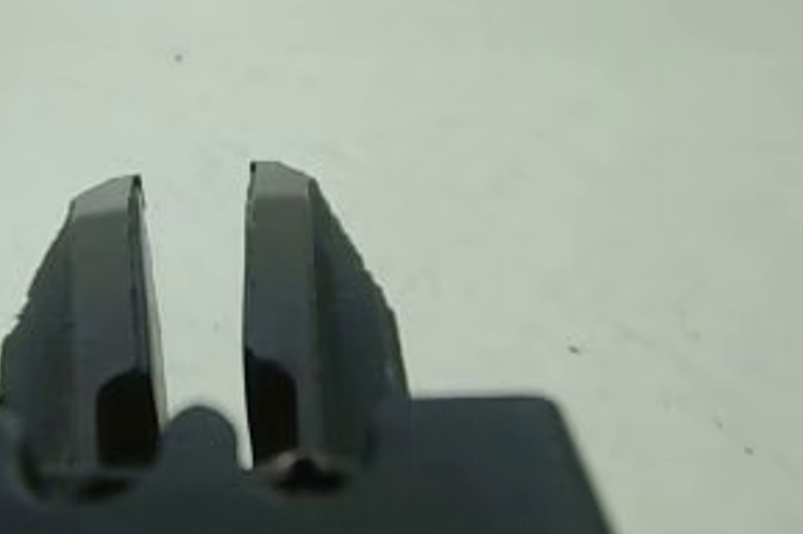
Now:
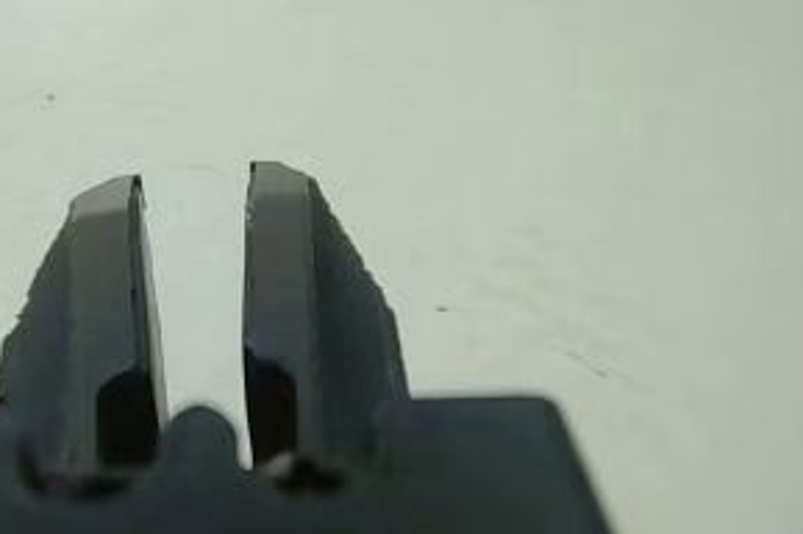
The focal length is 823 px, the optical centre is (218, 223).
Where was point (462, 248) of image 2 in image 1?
[587, 277]
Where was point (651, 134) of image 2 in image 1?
out of view
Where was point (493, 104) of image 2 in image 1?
[640, 120]
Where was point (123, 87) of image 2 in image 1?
[248, 54]
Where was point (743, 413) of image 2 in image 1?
out of view
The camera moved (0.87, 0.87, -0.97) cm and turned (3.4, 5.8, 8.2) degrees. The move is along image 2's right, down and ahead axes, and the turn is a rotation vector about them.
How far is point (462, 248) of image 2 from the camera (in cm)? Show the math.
In image 1: (587, 277)
Lens distortion: small
Without the rotation = (587, 277) rotated by (-3.4, -5.8, -8.2) degrees = (499, 277)
Parallax in x = 499 - 462 = 37 px
Pixels from centre = 499 - 218 = 281 px
Depth = (focal length * move right - pixels from centre * move ahead) / parallax = (823 * 0.87 - 281 * (-0.97)) / 37 = (716.01 - (-272.57)) / 37 = 988.58 / 37 = 26.7 cm
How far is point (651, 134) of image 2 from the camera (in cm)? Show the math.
In image 1: out of view, so can't triangulate
Depth ~ 33.7 cm
